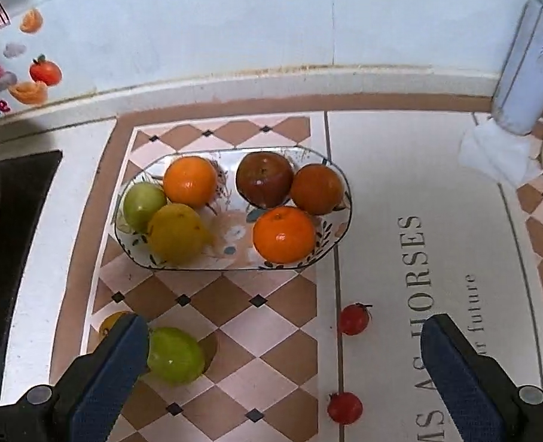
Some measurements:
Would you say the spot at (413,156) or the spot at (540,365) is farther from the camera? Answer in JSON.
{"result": "spot at (413,156)"}
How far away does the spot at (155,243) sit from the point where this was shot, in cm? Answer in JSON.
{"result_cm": 36.7}
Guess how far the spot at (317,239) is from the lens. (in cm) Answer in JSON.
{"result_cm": 40.2}
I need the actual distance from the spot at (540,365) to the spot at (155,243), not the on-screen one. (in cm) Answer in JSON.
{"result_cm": 43.9}
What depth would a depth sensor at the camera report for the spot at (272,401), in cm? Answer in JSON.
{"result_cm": 33.3}
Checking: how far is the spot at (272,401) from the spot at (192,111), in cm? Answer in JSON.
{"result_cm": 41.7}
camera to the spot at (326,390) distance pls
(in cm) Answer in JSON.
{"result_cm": 33.2}
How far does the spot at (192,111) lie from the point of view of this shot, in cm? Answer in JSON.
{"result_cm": 53.8}
